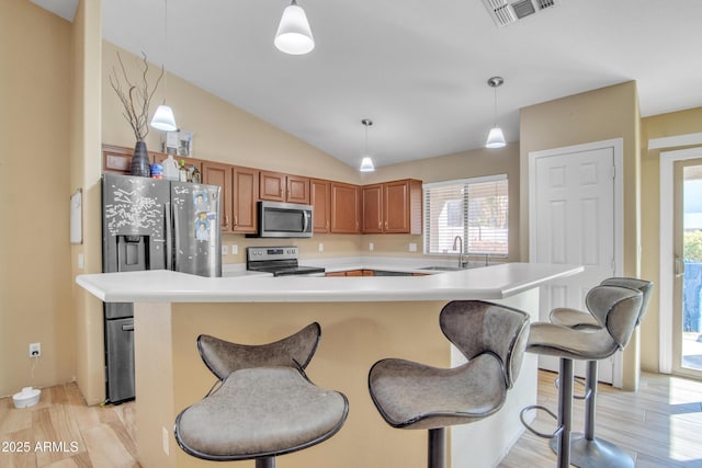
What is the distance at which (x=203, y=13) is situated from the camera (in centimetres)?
270

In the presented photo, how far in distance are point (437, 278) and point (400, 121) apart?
282 centimetres

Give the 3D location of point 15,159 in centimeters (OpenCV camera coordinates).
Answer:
(-275, -61, 283)

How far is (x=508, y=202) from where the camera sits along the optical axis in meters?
4.05

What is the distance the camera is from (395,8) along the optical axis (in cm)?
234

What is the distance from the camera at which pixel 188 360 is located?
4.60ft

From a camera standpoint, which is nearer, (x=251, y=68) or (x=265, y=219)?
(x=251, y=68)

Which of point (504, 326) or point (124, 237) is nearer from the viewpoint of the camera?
point (504, 326)

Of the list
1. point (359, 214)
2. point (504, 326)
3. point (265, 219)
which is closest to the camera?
point (504, 326)

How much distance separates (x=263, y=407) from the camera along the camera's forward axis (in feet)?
2.96

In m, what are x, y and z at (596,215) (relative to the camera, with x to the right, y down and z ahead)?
(2.10, -0.16, 2.96)

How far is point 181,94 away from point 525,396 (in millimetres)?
4138

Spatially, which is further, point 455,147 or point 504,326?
point 455,147

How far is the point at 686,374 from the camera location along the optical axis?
10.3ft

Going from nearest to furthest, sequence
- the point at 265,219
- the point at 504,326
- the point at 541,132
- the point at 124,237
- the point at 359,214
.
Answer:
the point at 504,326 → the point at 124,237 → the point at 541,132 → the point at 265,219 → the point at 359,214

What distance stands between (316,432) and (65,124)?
3.63 m

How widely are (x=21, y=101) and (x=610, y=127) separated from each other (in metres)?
4.88

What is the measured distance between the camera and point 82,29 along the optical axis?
2658 millimetres

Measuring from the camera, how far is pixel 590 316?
212 centimetres

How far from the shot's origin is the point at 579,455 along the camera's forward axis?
1972 mm

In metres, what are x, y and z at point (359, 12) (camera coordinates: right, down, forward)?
(0.06, -1.57, 2.45)

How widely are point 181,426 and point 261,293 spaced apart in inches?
16.0

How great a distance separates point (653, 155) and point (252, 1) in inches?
150
